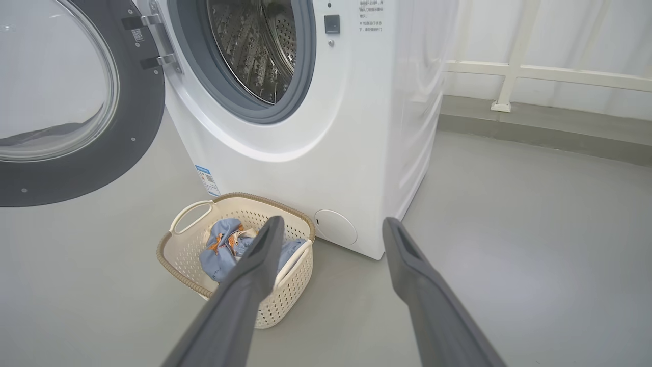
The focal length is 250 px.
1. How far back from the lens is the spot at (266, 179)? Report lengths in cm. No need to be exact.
about 59 cm
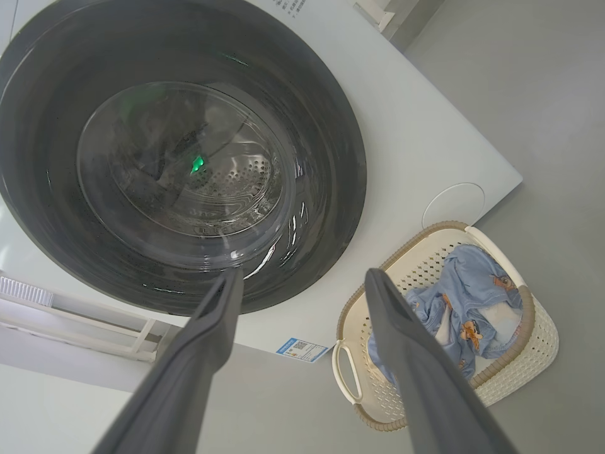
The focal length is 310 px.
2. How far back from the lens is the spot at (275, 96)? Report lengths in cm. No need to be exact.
about 36 cm
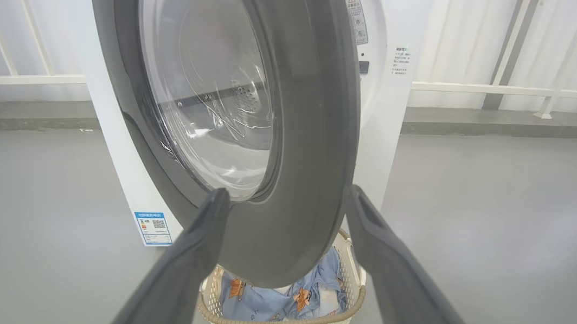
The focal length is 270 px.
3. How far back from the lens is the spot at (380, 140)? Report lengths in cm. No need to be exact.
about 54 cm
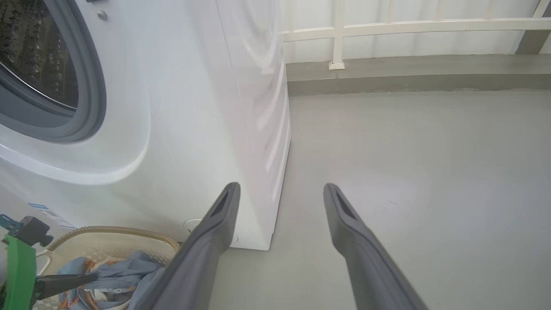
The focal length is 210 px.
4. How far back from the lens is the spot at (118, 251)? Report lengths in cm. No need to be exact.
about 42 cm
